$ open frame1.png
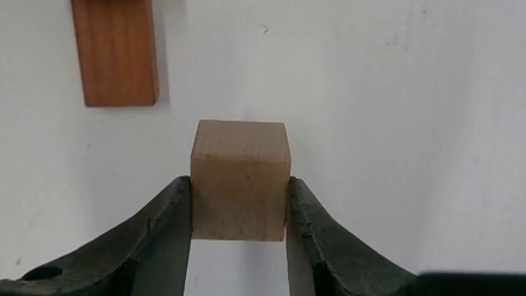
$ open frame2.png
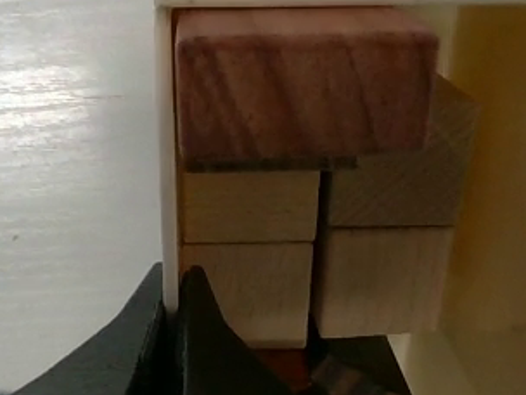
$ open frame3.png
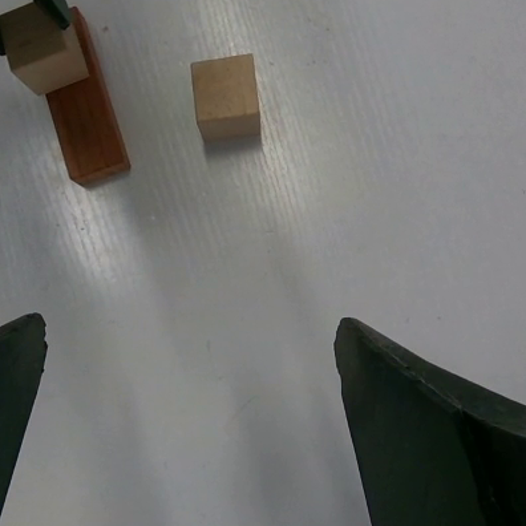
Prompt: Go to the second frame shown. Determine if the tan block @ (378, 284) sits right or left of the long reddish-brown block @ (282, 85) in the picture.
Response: right

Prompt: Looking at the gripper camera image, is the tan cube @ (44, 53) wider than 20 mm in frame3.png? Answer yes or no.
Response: Yes

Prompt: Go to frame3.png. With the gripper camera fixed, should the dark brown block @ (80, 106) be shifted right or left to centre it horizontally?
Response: right

